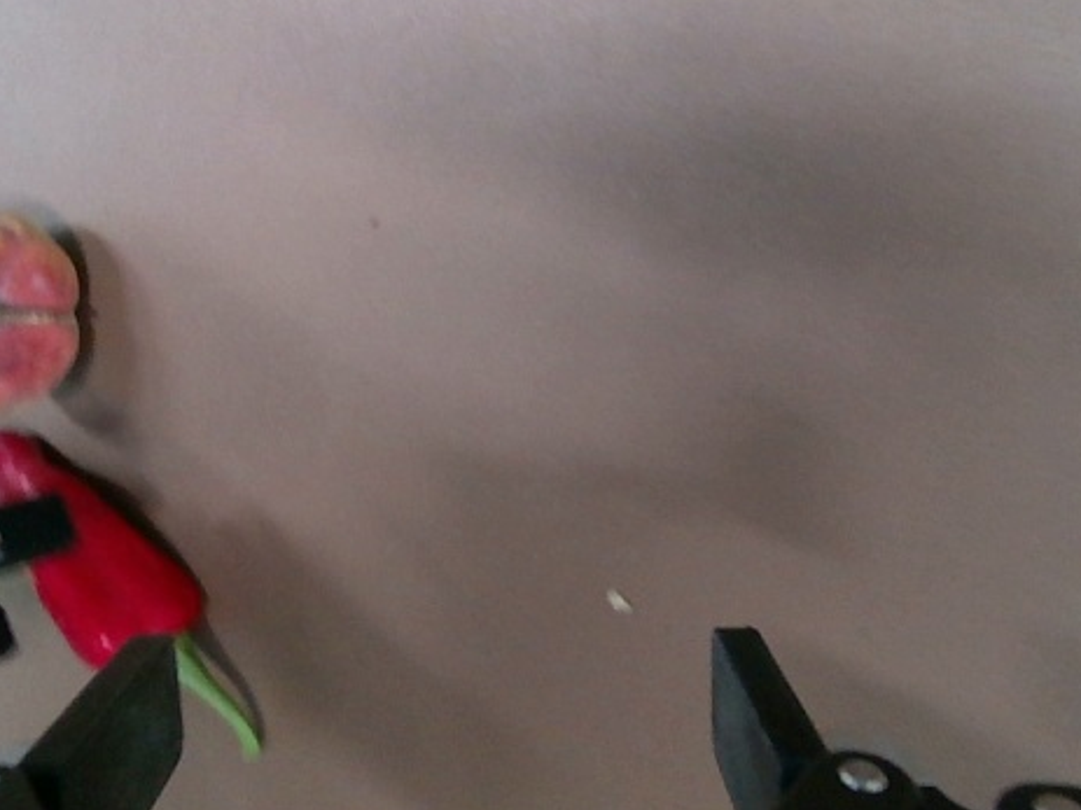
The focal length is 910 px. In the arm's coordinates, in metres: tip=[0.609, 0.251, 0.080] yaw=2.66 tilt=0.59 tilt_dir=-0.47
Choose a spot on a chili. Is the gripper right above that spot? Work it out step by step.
Chili: pixel (106, 575)
Where the gripper would land: (632, 519)
Offset right in the image ≈ -0.190 m
Offset up in the image ≈ -0.047 m
Image right, in the arm's axes = (cos(yaw), sin(yaw)) = (cos(2.66), sin(2.66)) = (-0.886, 0.463)
Image up, in the arm's axes = (-sin(yaw), cos(yaw)) = (-0.463, -0.886)
Move = offset right * image right + offset up * image up = -0.190 * (-0.886, 0.463) + (-0.047) * (-0.463, -0.886) = (0.190, -0.046) m
New position = tip + move = (0.609, 0.251) + (0.190, -0.046) = (0.799, 0.205) m
Distance to move = sqrt(0.190^2 + (-0.046)^2) = 0.195 m
Lined up (within 0.02 m)? 0.195 >= 0.02, so no
